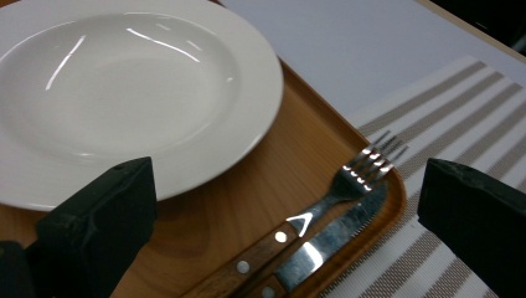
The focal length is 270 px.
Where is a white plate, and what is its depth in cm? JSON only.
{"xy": [138, 78], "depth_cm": 22.0}
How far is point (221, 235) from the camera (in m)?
0.156
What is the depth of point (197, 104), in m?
0.212
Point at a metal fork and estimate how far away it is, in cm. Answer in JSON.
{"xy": [360, 174], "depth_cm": 19.2}
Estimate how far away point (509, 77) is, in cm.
32.4
